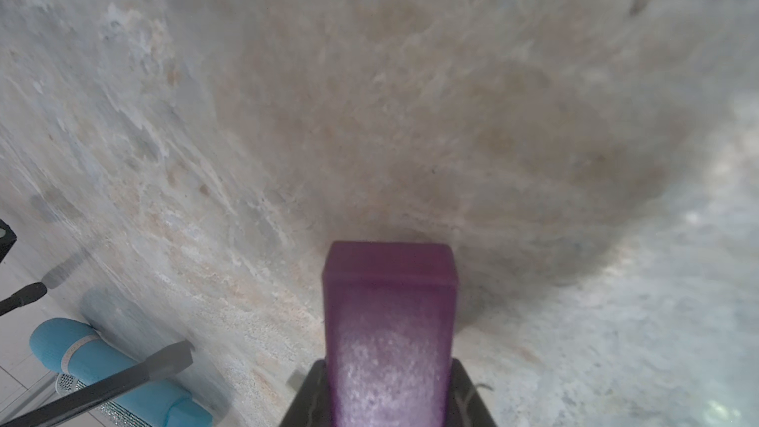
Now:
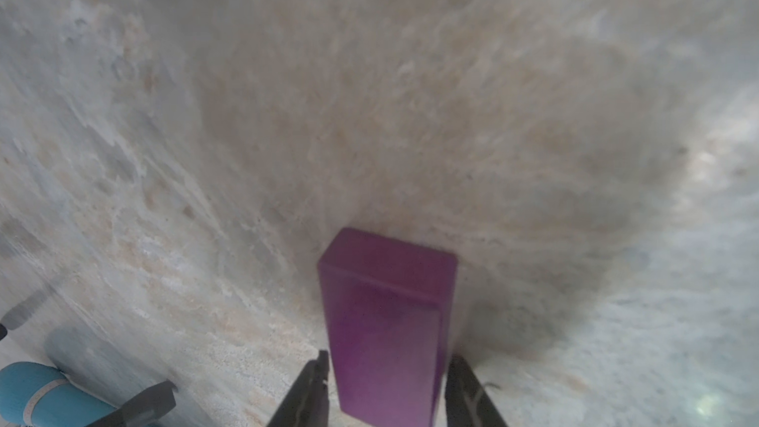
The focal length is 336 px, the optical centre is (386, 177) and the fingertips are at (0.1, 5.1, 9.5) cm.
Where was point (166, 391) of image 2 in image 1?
[185, 351]
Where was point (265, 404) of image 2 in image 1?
[269, 365]
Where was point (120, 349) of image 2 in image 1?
[145, 310]
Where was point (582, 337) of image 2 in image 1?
[531, 314]
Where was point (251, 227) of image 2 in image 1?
[256, 206]
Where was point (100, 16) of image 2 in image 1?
[131, 20]
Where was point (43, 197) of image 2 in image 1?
[81, 170]
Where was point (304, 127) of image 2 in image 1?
[298, 122]
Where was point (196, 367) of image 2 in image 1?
[210, 328]
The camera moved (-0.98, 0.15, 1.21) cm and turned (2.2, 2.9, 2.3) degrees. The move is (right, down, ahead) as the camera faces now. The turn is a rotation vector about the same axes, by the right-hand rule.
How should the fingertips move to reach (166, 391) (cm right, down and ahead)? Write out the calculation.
Same point in image 1: (185, 351)
Lens distortion: small, but non-square pixels can throw off triangulation
Depth ≈ 20.7 cm
Right of the camera ≈ -13.6 cm
Down from the camera ≈ 12.3 cm
Offset = (right, down, depth) − fingertips = (-13.6, 12.3, 20.7) − (0.1, 5.1, 9.5) = (-13.7, 7.2, 11.2) cm
Between the fingers? no
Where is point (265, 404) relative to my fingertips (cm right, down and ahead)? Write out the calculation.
Same point in image 1: (269, 365)
Lens distortion: small, but non-square pixels can throw off triangulation
Depth ≈ 17.8 cm
Right of the camera ≈ -6.4 cm
Down from the camera ≈ 11.2 cm
Offset = (right, down, depth) − fingertips = (-6.4, 11.2, 17.8) − (0.1, 5.1, 9.5) = (-6.5, 6.1, 8.3) cm
Between the fingers? no
